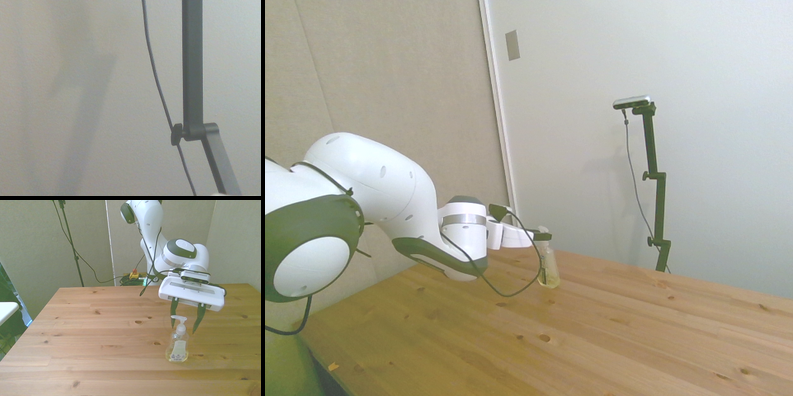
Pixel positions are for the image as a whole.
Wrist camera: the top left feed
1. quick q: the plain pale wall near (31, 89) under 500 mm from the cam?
No
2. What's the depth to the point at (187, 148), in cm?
79.1 cm.
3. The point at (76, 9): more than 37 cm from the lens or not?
Yes
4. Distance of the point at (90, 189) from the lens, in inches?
Around 29.6 in.
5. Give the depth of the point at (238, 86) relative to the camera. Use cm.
Roughly 78.9 cm.
